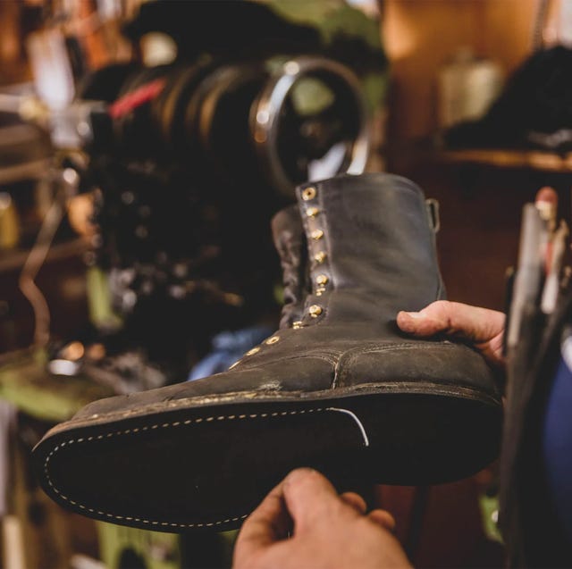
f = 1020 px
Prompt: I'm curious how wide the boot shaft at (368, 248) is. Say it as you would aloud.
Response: eleven centimetres

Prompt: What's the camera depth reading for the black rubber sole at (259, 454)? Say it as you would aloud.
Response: sixty-three centimetres

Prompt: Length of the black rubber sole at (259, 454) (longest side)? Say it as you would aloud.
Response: twenty-nine centimetres

